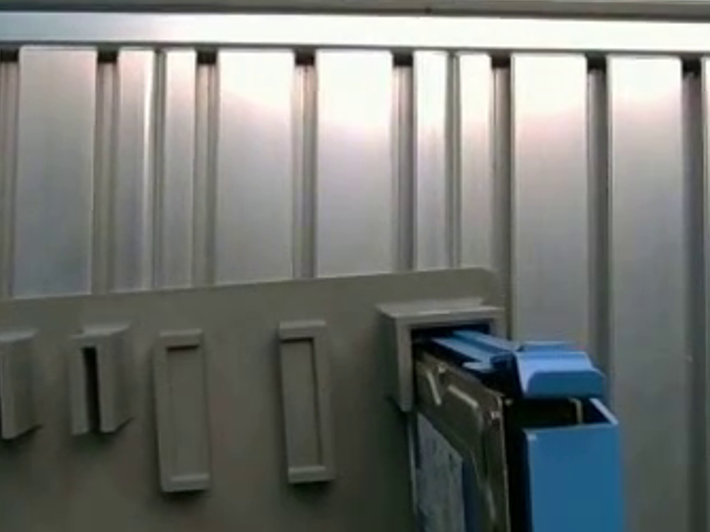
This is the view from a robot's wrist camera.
1. How far from the blue bracket at [569, 477] is the point at [331, 492]? Answer in mm.
162 mm
2. How far from the point at [655, 268] is the point at [702, 299]? Answer in mm.
23 mm
3. How far from the point at [217, 287] is the point at [208, 410]? Answer in mm.
47 mm
4. How far from the point at [607, 352] is the point at [696, 193]? Answer in mm.
75 mm
5. The blue bracket at [569, 477] — depth? Answer in mm.
179 mm
6. quick q: the point at [331, 492] under 560 mm from the cam? (yes/no)
yes
7. Please tell me the depth of the point at [696, 193] as seen from the camera. Answer in mm.
345 mm
8. Work out how far the point at [655, 268] is from the camera's viewpoint. Answer in mm.
342 mm
